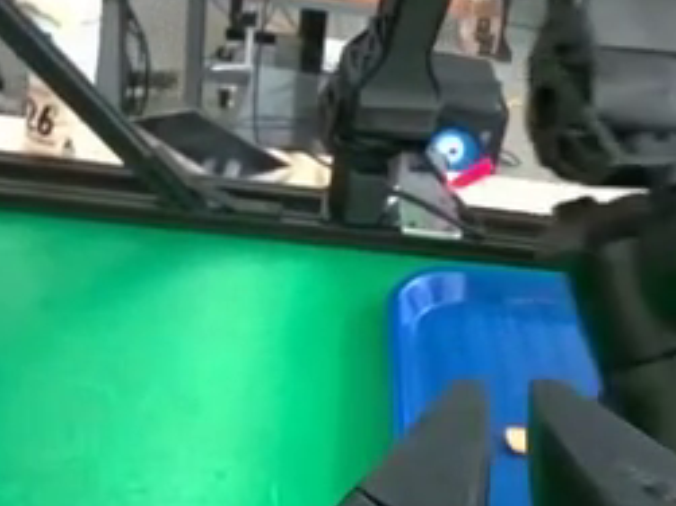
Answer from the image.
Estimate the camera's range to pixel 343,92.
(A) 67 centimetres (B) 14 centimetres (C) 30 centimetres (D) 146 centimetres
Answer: (A)
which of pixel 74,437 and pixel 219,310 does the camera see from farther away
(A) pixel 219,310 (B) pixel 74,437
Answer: (A)
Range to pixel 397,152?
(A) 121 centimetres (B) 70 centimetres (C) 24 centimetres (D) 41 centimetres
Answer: (B)
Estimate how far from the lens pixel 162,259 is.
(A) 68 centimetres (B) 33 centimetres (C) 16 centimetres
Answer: (A)
